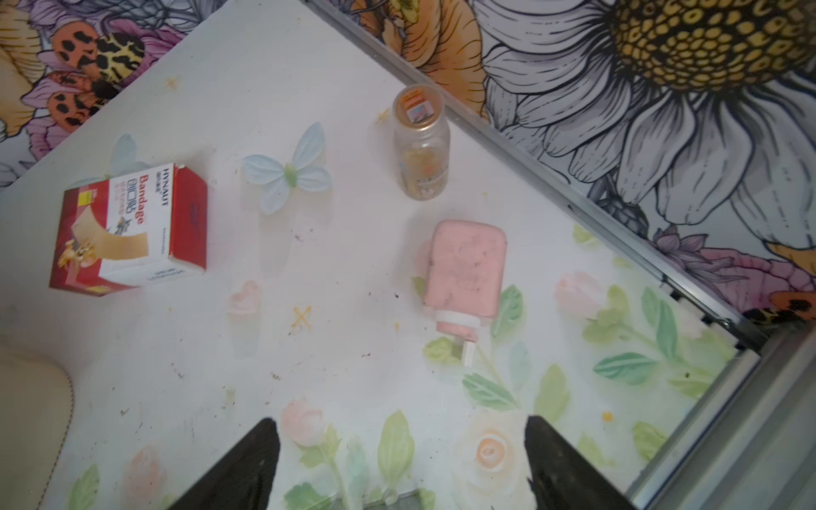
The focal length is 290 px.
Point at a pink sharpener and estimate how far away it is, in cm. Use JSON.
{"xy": [468, 245], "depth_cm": 20.3}
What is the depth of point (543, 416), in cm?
24.1
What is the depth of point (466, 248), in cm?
20.2
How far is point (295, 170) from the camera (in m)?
0.332
